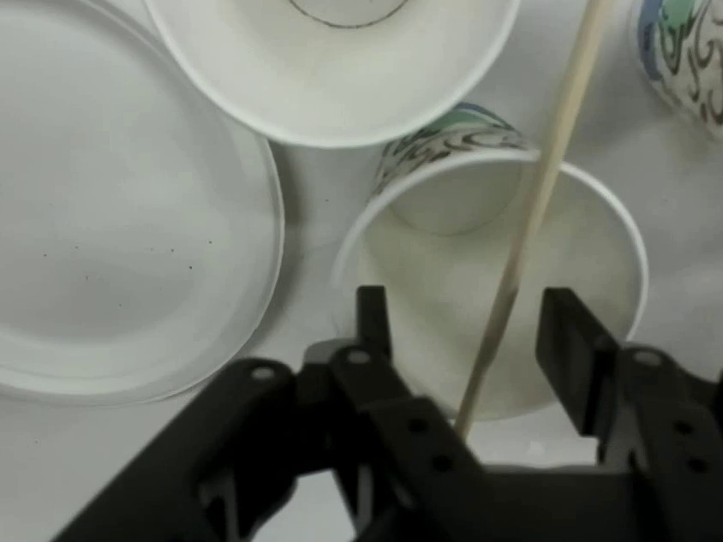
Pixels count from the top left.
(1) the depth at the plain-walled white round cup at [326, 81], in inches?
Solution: 7.6 inches
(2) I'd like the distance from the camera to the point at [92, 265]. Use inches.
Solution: 11.9 inches
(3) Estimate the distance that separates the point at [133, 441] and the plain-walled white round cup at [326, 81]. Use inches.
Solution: 10.3 inches
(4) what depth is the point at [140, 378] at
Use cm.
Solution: 32.1 centimetres
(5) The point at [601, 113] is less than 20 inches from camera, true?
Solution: yes
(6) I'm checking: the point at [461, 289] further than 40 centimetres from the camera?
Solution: no
